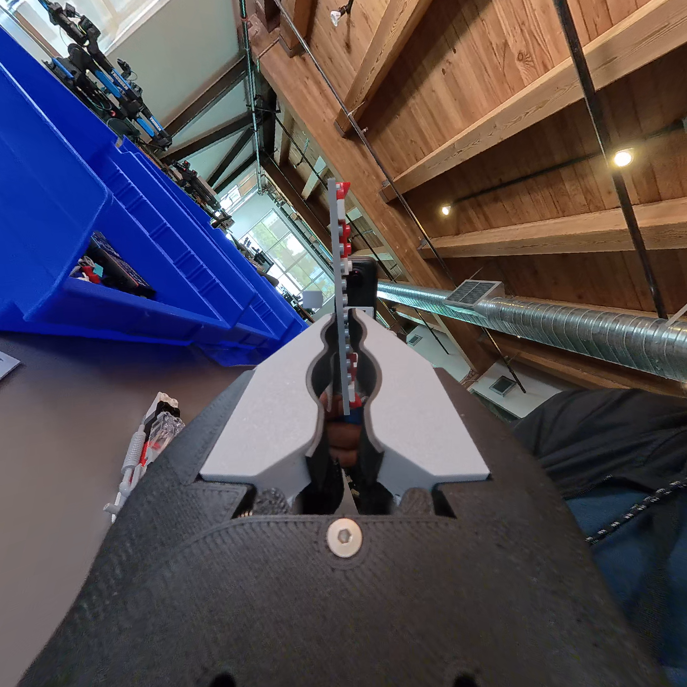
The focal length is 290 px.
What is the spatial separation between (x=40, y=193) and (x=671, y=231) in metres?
3.133

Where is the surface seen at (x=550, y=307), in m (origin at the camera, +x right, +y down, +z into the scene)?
(2.044, -0.352, 2.852)

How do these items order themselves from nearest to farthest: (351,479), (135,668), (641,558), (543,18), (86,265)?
(135,668), (641,558), (86,265), (351,479), (543,18)

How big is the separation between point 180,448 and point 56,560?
0.100 meters

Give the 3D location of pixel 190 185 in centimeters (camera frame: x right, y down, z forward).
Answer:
(-186.1, -191.3, 349.8)

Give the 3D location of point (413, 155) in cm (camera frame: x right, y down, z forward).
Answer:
(98.6, -263.1, 404.0)

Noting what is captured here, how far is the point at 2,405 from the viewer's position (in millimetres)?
135

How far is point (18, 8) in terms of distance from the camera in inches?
84.86

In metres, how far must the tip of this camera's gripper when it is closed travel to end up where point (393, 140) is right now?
4.973

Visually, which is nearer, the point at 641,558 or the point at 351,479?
the point at 641,558

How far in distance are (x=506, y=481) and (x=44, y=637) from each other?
0.502ft

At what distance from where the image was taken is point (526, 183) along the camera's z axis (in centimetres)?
298.2

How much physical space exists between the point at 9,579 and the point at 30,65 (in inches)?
16.86

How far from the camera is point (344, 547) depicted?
0.054 metres

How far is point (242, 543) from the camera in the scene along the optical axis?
5.0 cm

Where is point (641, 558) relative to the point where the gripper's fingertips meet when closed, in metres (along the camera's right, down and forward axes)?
(0.230, 0.182, 0.070)

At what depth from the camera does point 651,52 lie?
4.946ft

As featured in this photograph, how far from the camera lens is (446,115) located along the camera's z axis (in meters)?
3.164

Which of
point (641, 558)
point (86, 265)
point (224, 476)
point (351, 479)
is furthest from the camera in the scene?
point (351, 479)

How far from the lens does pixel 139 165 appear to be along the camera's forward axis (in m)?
0.358

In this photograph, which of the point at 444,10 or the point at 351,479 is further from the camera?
the point at 444,10

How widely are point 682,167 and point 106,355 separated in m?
3.290

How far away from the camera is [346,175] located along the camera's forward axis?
4740 mm

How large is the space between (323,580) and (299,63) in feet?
19.470

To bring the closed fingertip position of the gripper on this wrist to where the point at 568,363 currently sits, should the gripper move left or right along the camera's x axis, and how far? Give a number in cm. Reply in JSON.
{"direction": "right", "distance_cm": 330.7}

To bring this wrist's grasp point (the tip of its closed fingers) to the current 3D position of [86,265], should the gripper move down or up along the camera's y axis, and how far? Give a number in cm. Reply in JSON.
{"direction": "up", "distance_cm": 5.8}
